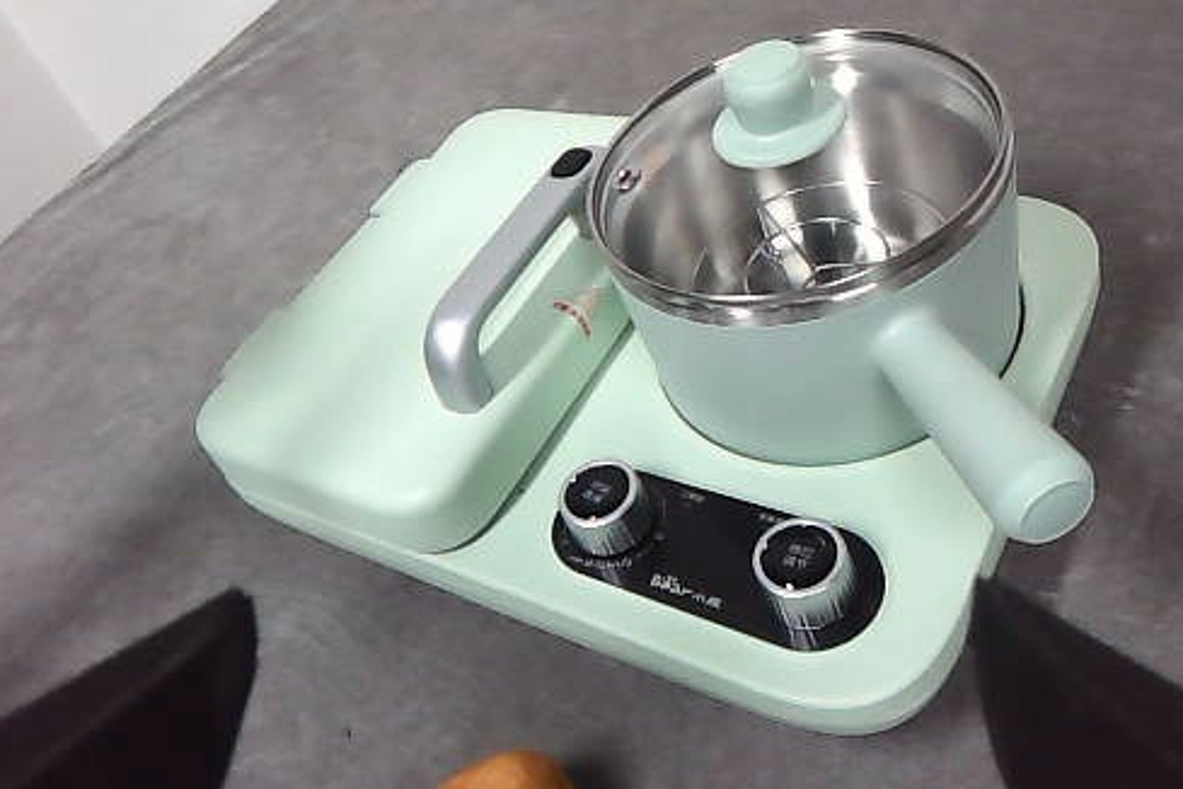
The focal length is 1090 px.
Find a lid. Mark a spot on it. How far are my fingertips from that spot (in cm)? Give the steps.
Where the fingertips would meet: pixel (621, 621), depth ≈ 12.3 cm
Lid: pixel (811, 170), depth ≈ 41.2 cm
Forward = object depth - fingertip depth = 41.2 - 12.3 = 28.9 cm
Right of the fingertips ≈ 7.4 cm
Down from the fingertips ≈ -10.1 cm
Distance = sqrt(forward^2 + right^2 + down^2) = sqrt(28.9^2 + 7.4^2 + (-10.1)^2) = 31.5 cm
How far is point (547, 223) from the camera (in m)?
0.46
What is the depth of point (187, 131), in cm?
93.2
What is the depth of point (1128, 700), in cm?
9.3
